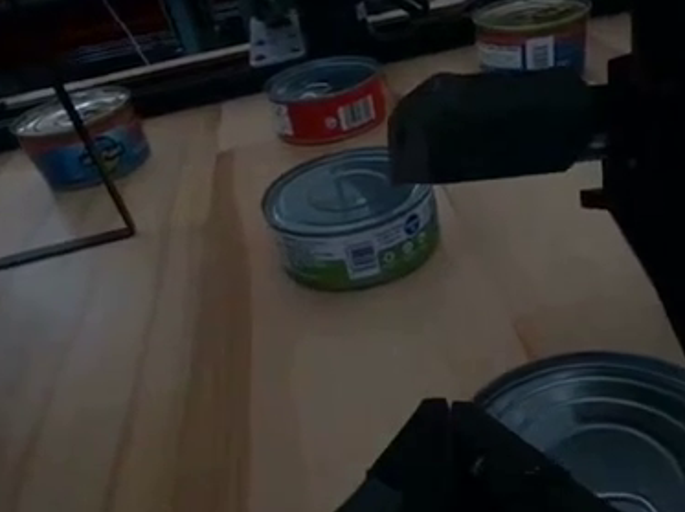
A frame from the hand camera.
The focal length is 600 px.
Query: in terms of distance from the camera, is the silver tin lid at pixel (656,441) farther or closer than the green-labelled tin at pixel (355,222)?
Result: closer
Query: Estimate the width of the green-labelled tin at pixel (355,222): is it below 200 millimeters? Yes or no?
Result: Yes.
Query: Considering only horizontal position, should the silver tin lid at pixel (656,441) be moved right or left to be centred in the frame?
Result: left
